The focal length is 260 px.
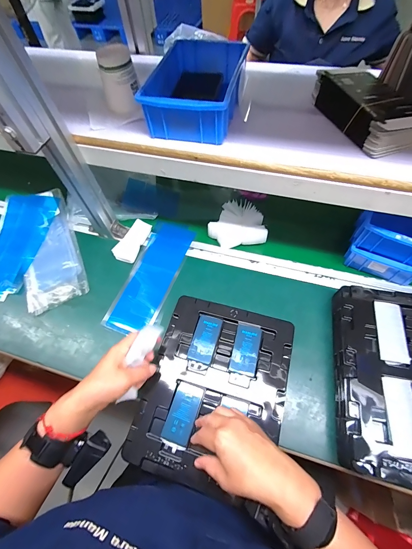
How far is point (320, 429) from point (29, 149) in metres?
0.605

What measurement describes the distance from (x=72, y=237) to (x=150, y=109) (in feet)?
1.177

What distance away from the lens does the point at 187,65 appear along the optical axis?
460 mm

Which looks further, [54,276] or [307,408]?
[54,276]

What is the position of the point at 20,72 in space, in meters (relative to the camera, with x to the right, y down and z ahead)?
(-0.235, -0.257, 0.331)

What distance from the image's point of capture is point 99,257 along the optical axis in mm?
585

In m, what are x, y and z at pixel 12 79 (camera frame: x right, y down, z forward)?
(-0.241, -0.244, 0.326)

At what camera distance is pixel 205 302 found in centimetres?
49.8

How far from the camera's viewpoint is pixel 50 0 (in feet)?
5.615

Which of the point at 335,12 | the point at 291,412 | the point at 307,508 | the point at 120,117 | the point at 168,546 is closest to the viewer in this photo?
the point at 168,546

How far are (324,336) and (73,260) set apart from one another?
1.760 ft

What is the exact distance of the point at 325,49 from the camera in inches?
32.87

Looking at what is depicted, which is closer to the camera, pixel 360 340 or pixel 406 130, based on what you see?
pixel 406 130

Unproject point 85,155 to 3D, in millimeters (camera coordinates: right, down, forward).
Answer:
(-214, -210, 461)

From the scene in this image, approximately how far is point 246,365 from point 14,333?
448mm

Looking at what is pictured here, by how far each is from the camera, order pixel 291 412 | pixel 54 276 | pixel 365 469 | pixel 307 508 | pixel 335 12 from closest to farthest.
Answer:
1. pixel 307 508
2. pixel 365 469
3. pixel 291 412
4. pixel 54 276
5. pixel 335 12

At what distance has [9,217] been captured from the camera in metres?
0.637

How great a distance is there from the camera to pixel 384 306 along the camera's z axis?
44.8cm

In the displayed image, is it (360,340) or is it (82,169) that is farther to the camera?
(82,169)

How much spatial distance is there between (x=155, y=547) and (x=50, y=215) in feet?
2.113

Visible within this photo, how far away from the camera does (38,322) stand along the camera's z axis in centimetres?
51.7

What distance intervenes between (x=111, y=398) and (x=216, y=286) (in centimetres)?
28.1

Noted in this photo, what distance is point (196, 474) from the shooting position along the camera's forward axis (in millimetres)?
365
